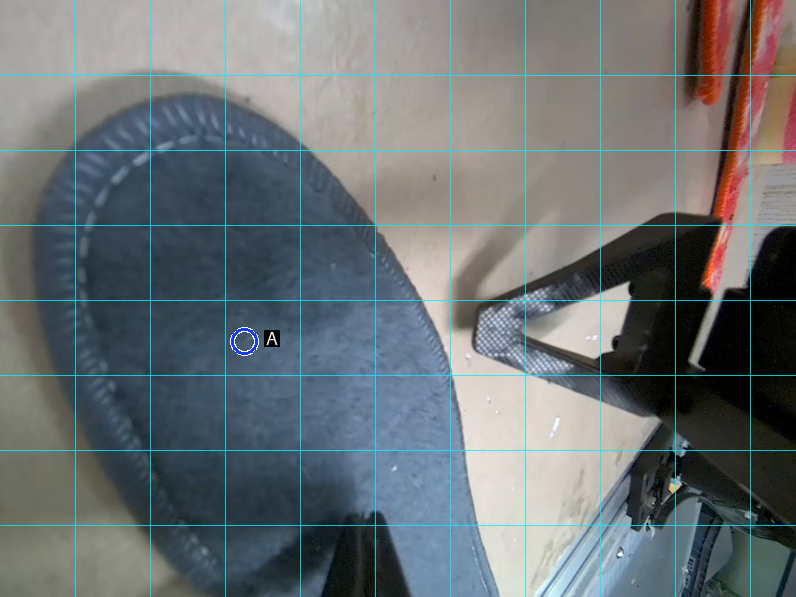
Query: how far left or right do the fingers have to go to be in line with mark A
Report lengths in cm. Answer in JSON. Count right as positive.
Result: {"right_cm": -2.6}
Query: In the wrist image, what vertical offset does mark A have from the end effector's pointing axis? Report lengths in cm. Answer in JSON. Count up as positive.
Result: {"up_cm": 5.0}
